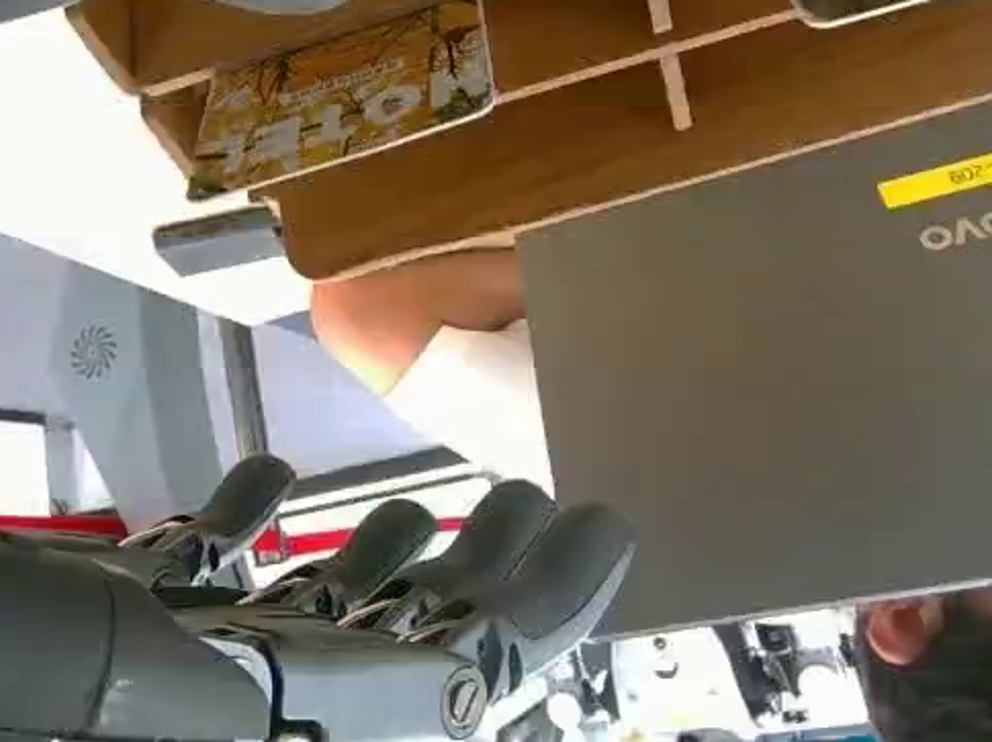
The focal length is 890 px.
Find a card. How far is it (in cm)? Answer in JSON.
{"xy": [379, 86], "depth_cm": 15.3}
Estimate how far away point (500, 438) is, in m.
0.63
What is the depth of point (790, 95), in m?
0.19
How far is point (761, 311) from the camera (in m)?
0.34
